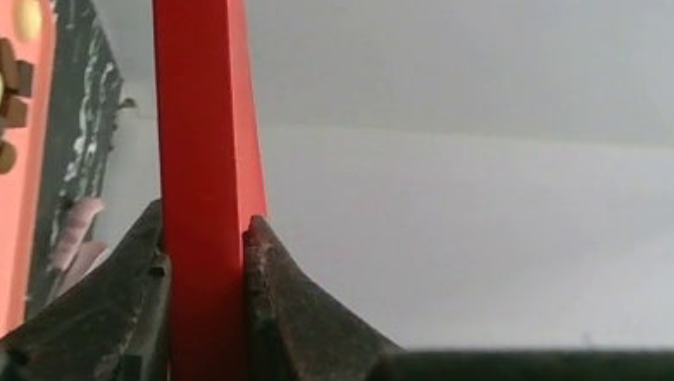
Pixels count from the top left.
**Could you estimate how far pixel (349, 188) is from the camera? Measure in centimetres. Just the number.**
90.8

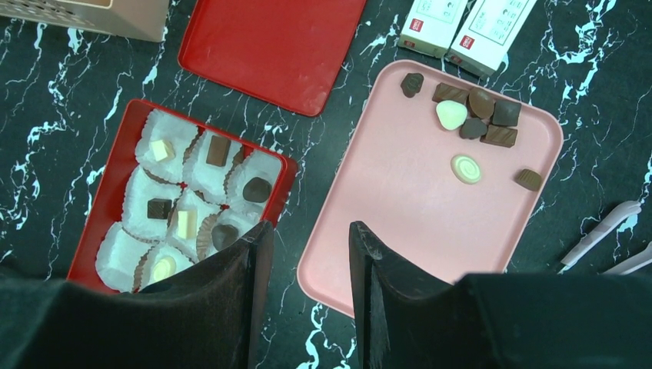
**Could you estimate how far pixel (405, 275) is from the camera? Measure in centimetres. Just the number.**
8.2

